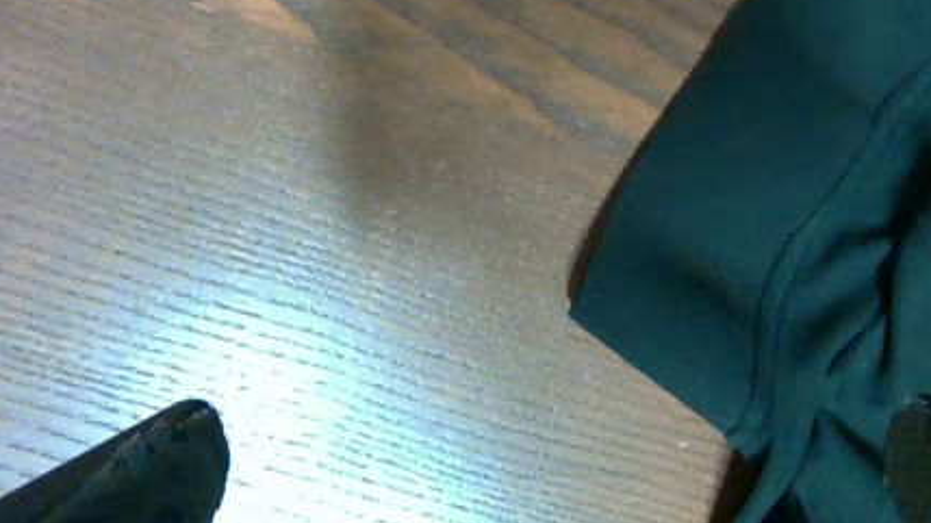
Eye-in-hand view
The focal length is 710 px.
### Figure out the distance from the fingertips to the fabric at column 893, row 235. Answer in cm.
19.0cm in a straight line.

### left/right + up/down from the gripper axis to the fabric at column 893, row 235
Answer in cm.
It's 11.7cm to the right and 5.1cm down.

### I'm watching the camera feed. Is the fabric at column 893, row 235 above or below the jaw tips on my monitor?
The fabric at column 893, row 235 appears above the jaw tips in the image.

